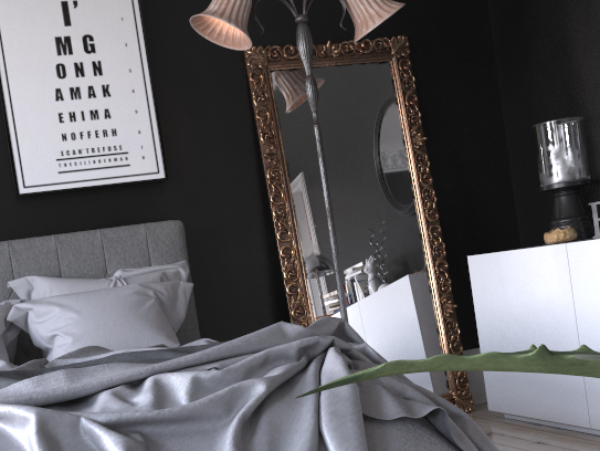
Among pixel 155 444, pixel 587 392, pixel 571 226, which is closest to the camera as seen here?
pixel 155 444

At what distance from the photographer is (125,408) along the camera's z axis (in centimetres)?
264

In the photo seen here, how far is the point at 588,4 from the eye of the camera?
513 cm

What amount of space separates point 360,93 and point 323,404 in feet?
10.9

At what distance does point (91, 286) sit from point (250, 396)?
2.36 meters

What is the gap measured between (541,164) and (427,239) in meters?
0.82

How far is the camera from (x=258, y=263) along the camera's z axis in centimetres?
544

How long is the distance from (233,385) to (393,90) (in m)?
3.43

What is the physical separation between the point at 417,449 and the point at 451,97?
3.60 meters

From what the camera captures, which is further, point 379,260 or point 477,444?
point 379,260

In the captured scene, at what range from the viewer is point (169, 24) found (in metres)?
5.41

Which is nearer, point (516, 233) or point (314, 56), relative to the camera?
point (314, 56)

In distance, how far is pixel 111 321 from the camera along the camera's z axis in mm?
4401

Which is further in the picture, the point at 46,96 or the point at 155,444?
the point at 46,96

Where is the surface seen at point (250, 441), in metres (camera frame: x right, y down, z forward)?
(-0.13, 0.56, 2.53)

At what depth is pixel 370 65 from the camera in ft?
18.8

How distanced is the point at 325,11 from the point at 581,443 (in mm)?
2826

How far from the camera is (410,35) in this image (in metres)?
5.86

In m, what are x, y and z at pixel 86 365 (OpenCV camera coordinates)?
(-0.64, 0.42, 2.93)

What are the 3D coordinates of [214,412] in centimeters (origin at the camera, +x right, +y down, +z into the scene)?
(-23, 50, 257)

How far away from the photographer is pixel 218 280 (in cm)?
536

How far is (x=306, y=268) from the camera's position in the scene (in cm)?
539

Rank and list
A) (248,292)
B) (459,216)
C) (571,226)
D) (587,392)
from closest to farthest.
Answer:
1. (587,392)
2. (571,226)
3. (248,292)
4. (459,216)
